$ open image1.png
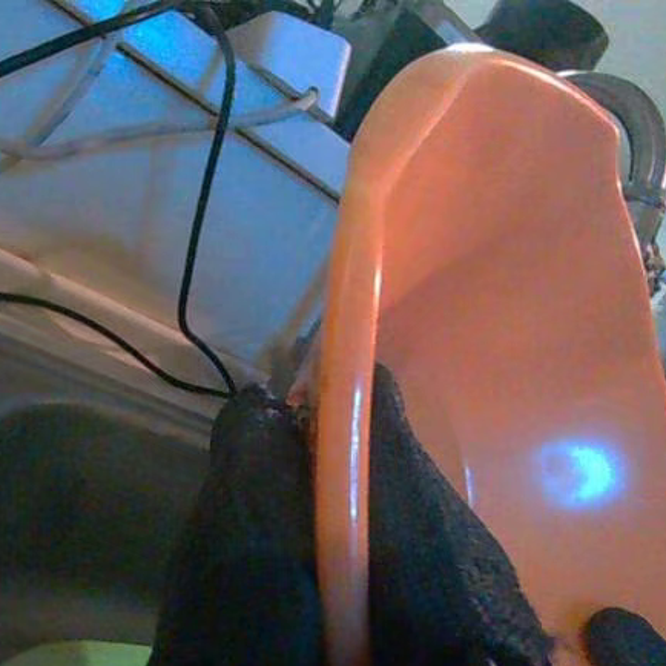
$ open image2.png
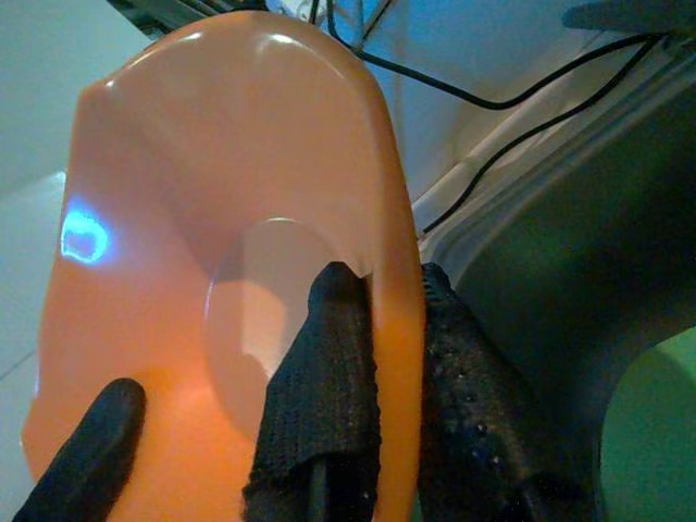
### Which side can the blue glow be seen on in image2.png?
left

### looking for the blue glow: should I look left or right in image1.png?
right

